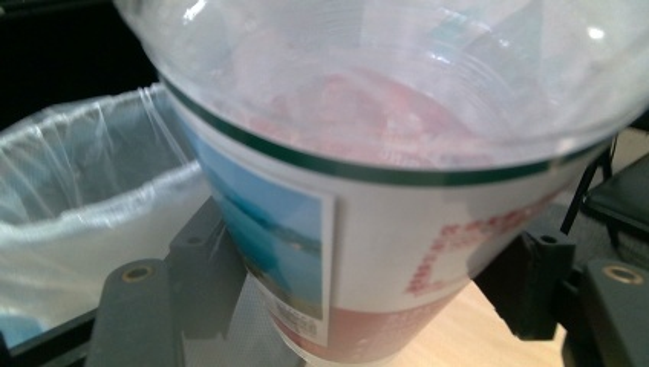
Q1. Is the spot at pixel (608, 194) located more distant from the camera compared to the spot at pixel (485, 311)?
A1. yes

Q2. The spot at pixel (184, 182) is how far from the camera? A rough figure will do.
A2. 16 cm

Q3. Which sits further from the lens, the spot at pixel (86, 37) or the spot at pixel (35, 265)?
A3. the spot at pixel (86, 37)

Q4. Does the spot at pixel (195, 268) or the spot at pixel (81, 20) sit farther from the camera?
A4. the spot at pixel (81, 20)

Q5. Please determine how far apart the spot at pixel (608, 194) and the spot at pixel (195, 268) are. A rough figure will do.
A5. 106 cm

